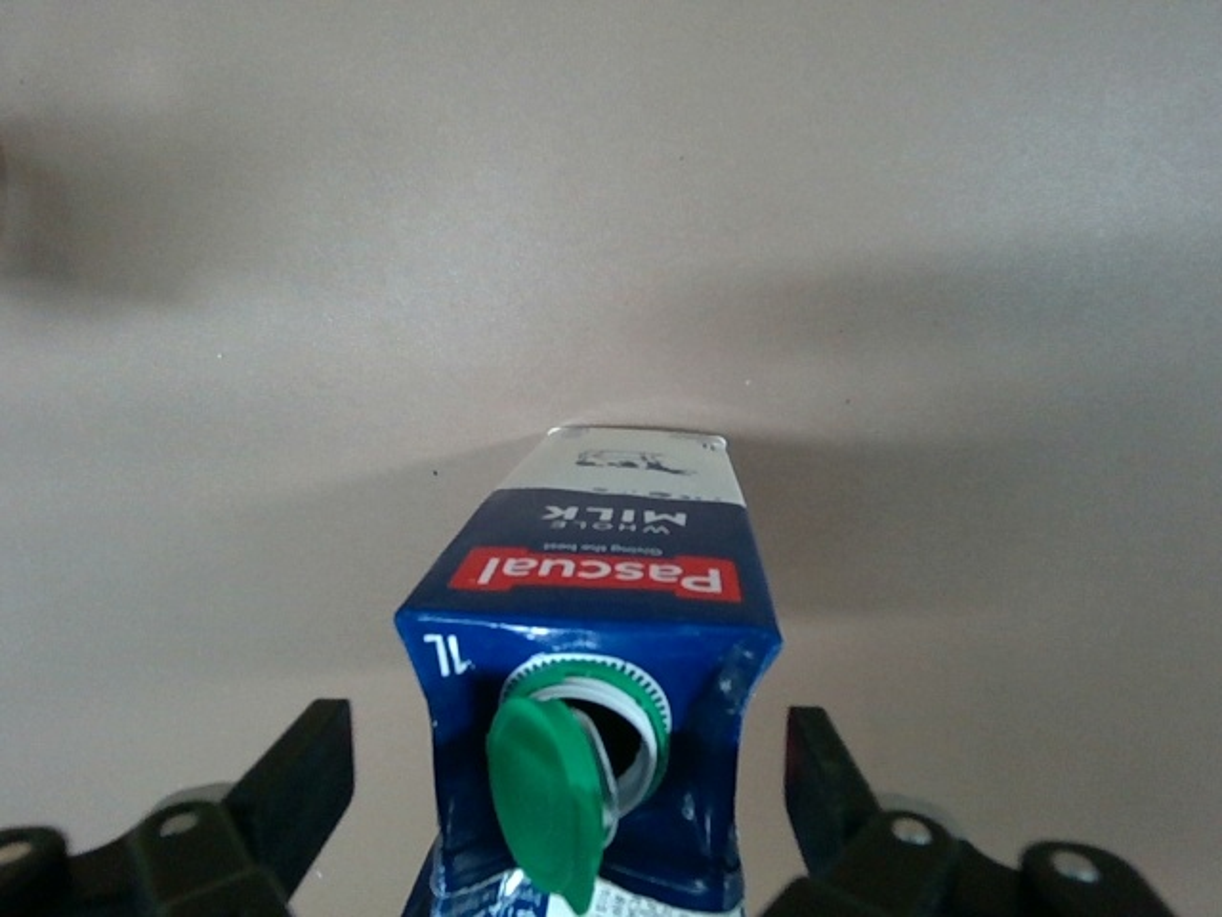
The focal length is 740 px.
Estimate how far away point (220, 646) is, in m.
0.352
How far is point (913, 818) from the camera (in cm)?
10.7
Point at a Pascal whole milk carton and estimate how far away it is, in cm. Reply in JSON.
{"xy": [592, 648], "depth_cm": 13.1}
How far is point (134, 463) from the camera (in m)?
0.333
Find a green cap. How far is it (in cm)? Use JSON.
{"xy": [547, 801], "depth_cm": 11.6}
